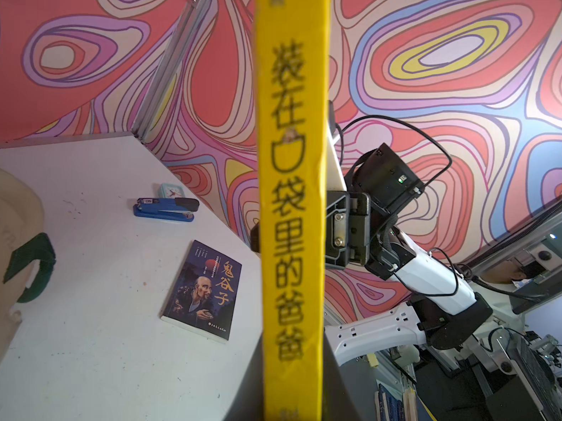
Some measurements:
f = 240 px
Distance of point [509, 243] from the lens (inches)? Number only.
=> 26.0
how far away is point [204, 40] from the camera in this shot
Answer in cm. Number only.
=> 67.5
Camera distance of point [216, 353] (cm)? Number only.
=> 50.1
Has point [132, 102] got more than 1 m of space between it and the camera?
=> No.
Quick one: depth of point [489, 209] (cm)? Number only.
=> 65.8
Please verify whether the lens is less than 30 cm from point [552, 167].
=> No.
